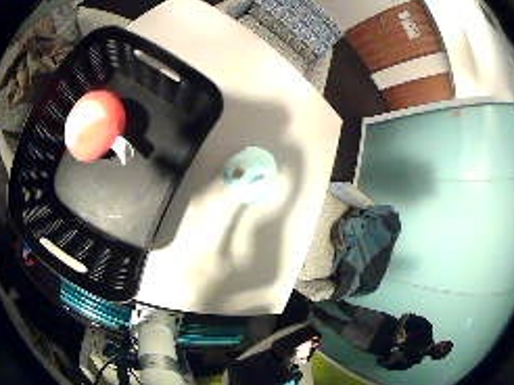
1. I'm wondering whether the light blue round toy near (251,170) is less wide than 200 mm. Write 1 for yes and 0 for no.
1
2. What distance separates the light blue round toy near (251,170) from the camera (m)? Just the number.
0.287
